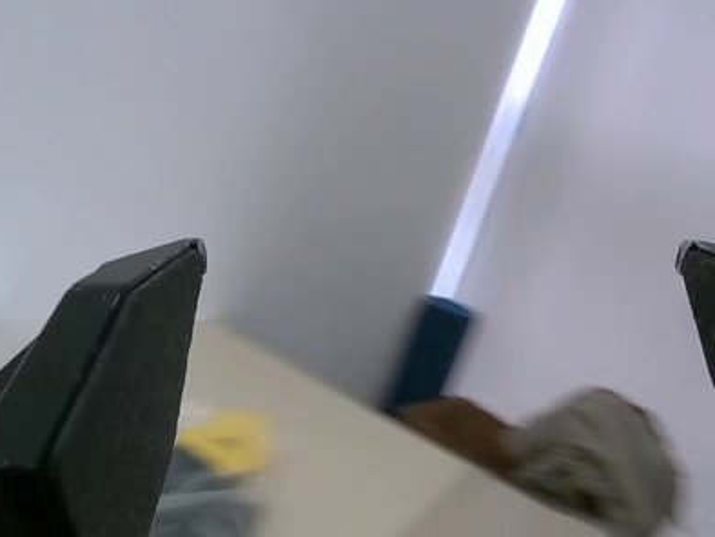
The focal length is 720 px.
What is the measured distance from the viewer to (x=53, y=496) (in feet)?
0.207

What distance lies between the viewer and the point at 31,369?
0.230 ft

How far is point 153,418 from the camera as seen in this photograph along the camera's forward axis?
0.085m

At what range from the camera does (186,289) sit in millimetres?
98

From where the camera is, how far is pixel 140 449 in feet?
0.265

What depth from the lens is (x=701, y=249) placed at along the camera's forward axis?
0.304ft

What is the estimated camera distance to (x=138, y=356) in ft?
0.261
